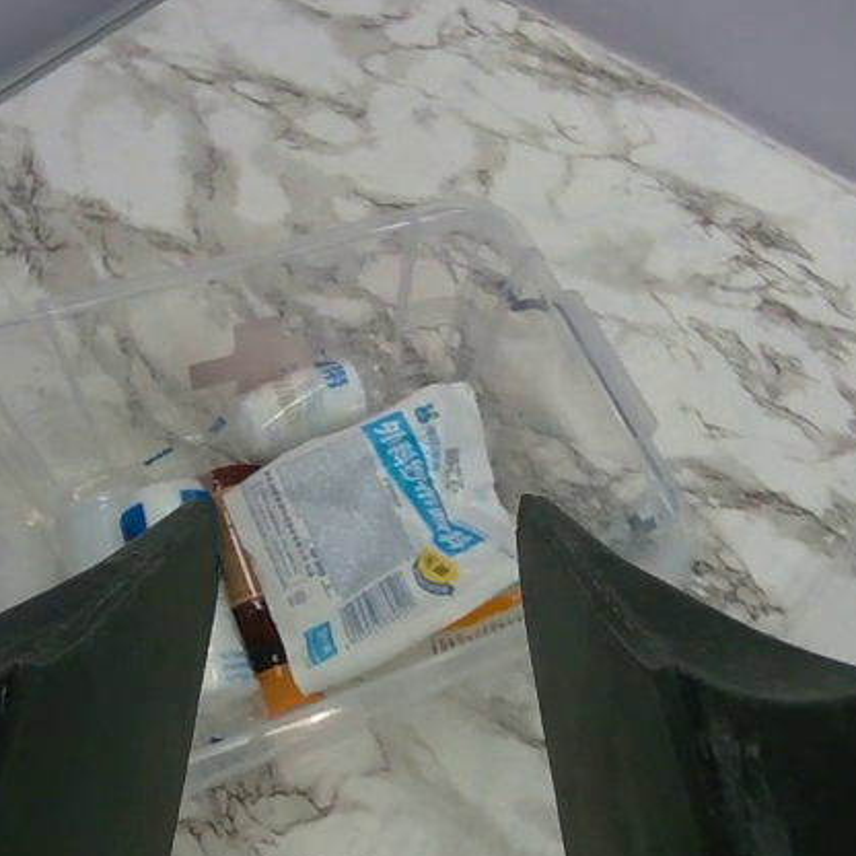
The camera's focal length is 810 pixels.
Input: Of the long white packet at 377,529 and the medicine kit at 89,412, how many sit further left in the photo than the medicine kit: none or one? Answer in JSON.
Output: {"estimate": "none"}
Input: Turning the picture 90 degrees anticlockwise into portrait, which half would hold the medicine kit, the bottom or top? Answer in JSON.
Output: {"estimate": "bottom"}
